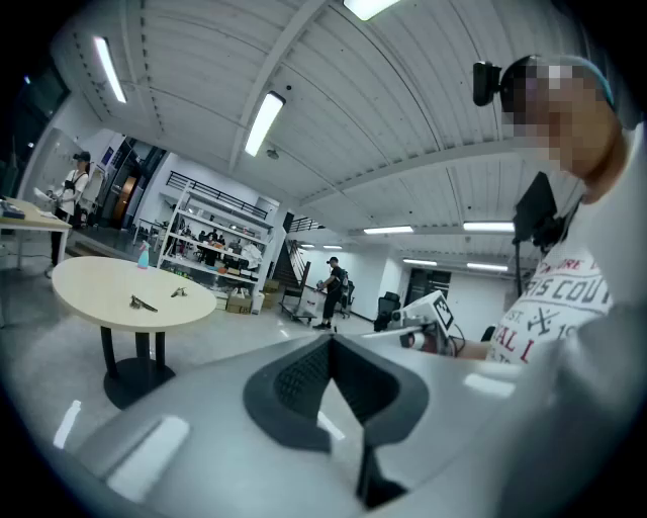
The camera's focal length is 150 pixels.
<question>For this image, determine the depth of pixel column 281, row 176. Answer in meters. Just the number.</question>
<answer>3.004</answer>
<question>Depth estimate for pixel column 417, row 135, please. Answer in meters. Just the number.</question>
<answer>1.317</answer>
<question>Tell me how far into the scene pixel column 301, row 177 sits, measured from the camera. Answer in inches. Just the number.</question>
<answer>113.8</answer>
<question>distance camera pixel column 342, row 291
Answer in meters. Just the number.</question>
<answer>3.031</answer>
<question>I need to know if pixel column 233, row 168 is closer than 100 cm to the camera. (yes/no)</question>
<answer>No</answer>
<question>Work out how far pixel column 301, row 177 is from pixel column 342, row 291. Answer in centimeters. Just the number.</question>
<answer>248.2</answer>
